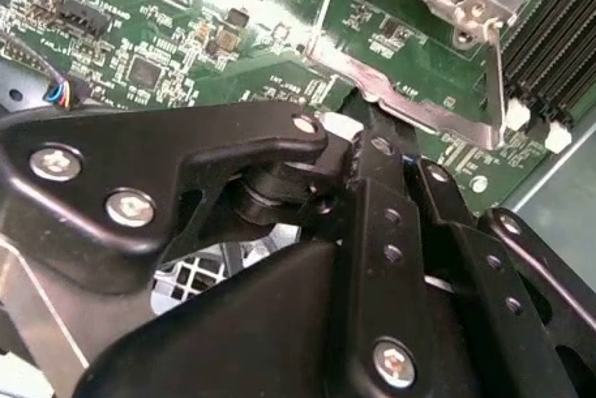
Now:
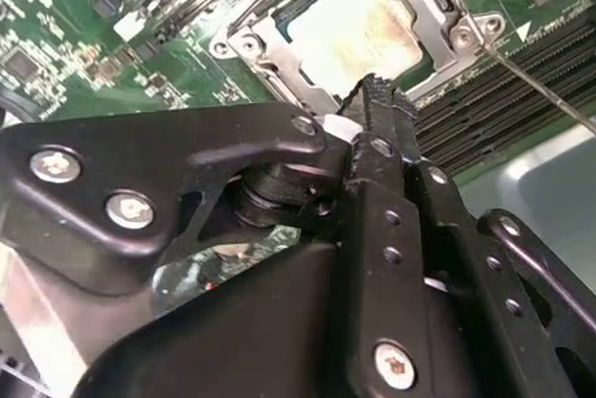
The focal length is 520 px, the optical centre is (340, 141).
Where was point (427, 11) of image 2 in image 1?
out of view
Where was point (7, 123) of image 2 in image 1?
hidden
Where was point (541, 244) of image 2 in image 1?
on the gripper
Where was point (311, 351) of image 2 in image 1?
on the gripper
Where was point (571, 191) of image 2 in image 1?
out of view
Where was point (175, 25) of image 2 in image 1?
out of view
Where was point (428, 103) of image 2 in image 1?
out of view
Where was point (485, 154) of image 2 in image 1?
out of view
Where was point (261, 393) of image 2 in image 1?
on the gripper
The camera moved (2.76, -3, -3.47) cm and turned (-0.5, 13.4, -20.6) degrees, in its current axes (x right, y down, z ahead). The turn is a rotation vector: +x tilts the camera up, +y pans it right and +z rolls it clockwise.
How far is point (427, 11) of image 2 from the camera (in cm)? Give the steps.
In image 1: out of view, so can't triangulate
Estimated depth ≈ 19.4 cm
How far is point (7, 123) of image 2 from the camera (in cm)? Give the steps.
In image 1: hidden, so can't triangulate
Estimated depth ≈ 24.1 cm
